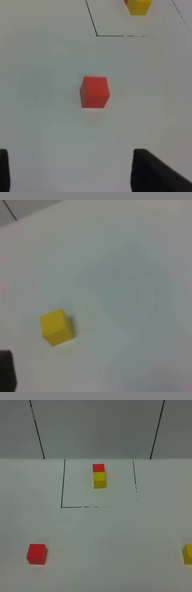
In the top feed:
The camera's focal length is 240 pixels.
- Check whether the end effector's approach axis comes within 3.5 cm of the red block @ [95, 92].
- no
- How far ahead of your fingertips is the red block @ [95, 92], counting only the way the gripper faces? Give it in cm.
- 24.9 cm in the pointing direction.
